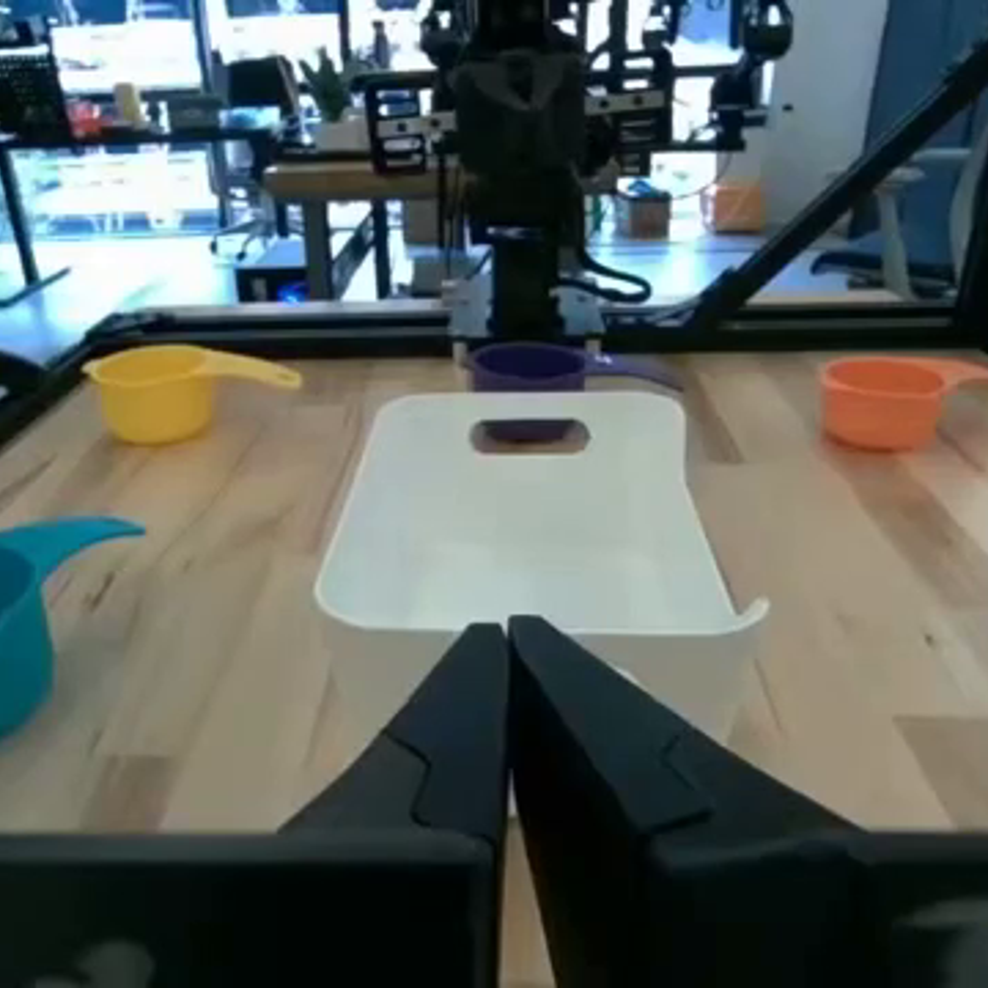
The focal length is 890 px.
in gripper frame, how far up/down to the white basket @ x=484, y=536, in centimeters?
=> 12.2 cm down
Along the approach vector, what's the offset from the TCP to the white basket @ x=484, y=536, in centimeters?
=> around 34.1 cm
